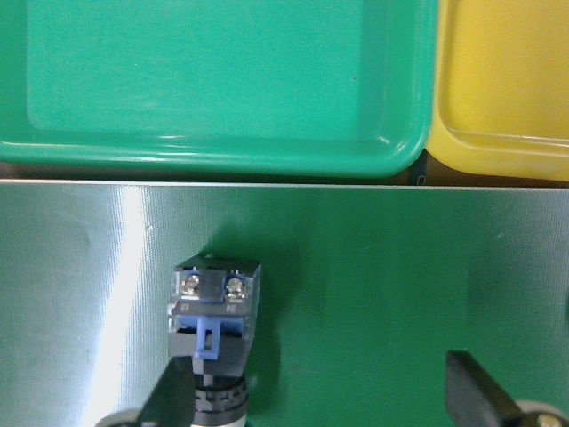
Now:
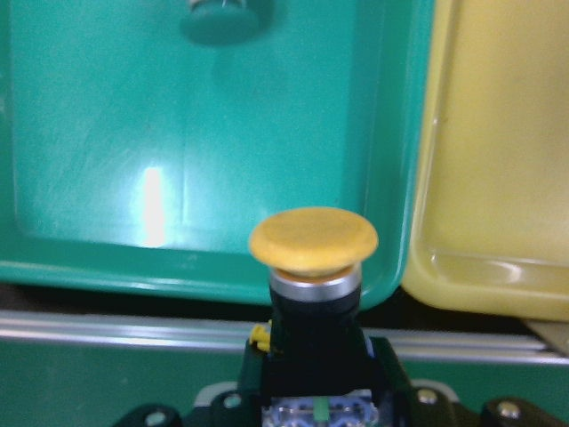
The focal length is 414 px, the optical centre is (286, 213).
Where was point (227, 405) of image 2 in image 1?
on the gripper
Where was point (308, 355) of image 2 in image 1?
on the gripper
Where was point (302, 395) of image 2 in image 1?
on the gripper
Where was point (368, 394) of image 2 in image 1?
on the gripper
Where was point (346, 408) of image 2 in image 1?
on the gripper
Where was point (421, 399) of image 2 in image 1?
on the gripper
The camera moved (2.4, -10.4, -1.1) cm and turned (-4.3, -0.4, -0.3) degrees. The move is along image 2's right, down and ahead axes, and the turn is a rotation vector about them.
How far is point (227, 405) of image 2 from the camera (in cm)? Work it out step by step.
Match in image 1: it moves with the camera, so can't triangulate
Depth by eye ≈ 10.8 cm
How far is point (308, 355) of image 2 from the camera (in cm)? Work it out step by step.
Match in image 1: it moves with the camera, so can't triangulate
Depth by eye ≈ 13.9 cm
